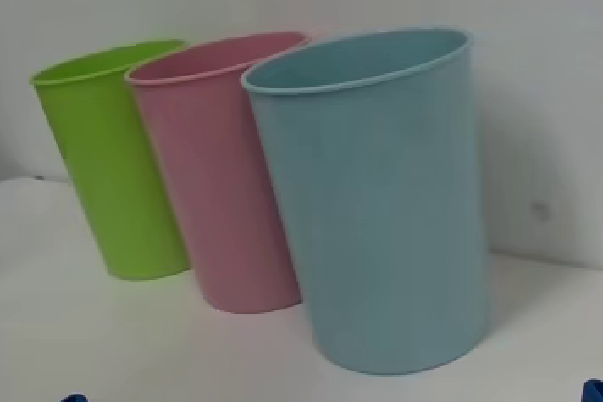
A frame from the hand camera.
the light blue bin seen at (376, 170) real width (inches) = 5
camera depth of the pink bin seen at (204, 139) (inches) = 21
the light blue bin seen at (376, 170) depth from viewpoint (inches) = 16
